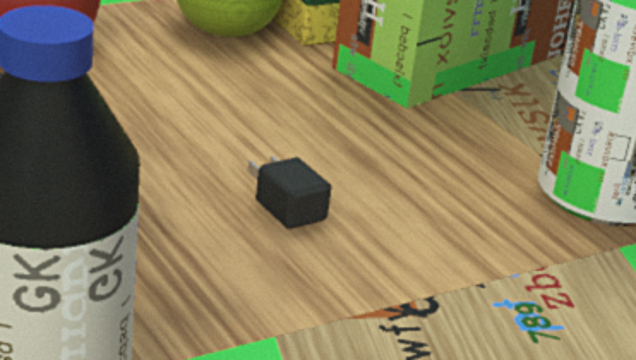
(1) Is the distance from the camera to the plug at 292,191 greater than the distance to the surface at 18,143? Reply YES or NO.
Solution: YES
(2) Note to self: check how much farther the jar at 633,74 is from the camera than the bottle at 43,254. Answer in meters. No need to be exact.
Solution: ~0.20 meters
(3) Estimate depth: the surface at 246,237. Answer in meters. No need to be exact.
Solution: ~0.64 meters
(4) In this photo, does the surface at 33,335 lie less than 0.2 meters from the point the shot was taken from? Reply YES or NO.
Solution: NO
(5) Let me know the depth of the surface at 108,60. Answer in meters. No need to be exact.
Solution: ~0.80 meters
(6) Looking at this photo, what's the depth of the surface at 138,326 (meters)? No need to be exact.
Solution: ~0.57 meters
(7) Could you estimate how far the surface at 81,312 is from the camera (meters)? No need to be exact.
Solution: ~0.46 meters
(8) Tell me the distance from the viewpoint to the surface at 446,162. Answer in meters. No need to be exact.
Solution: ~0.73 meters
